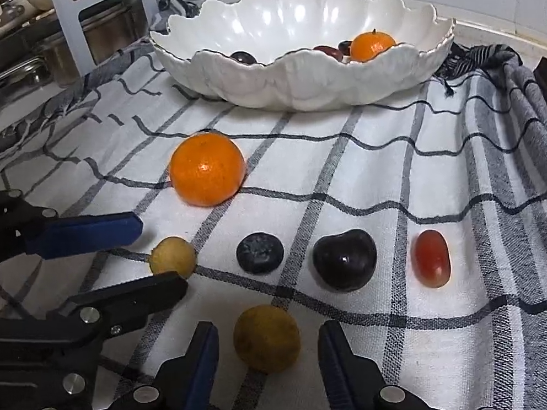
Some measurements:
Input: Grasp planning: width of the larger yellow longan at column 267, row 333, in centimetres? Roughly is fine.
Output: About 3 centimetres.
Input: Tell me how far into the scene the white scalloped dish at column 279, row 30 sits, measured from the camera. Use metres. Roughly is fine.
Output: 0.36 metres or so.
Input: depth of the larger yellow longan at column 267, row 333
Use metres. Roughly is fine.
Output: 0.12 metres.
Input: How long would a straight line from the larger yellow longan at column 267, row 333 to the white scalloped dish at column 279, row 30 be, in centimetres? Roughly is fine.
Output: Around 37 centimetres.
